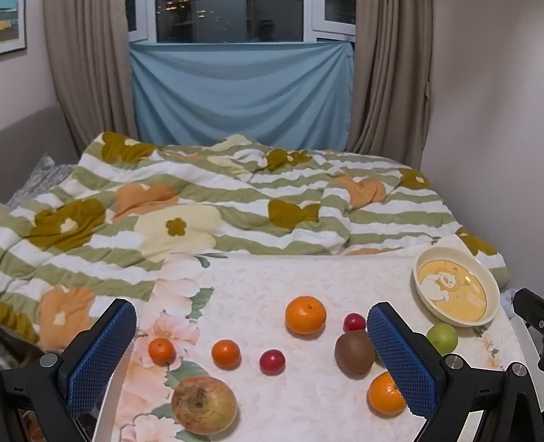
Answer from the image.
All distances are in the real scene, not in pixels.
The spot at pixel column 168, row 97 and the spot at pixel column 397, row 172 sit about 1.3 m from each other.
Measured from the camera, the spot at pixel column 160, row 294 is 0.4 m away.
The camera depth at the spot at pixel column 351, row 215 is 1.0 m.
